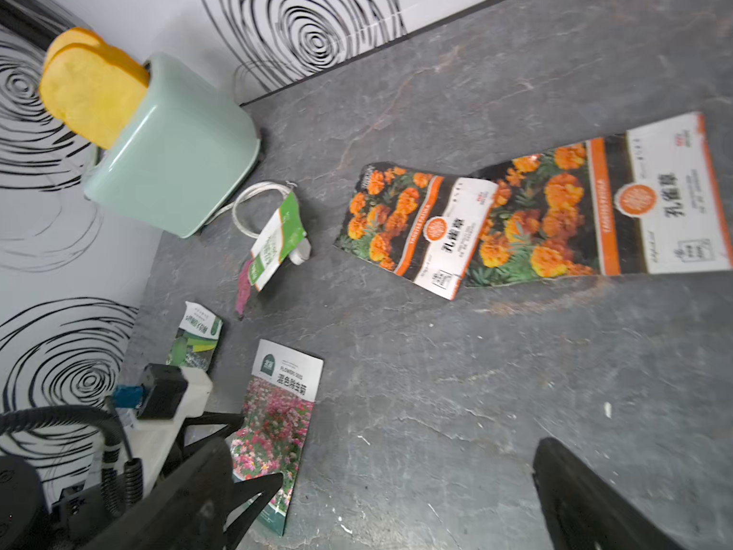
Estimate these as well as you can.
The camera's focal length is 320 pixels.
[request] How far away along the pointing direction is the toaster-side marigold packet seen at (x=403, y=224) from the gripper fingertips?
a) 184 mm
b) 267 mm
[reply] b)
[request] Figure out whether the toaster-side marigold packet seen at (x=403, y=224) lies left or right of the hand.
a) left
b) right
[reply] b)
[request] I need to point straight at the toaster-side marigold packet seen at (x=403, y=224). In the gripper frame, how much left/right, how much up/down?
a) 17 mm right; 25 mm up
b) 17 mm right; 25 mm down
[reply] b)
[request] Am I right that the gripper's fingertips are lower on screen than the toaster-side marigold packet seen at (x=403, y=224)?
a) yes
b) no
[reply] a)
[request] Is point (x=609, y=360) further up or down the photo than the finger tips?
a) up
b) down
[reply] a)
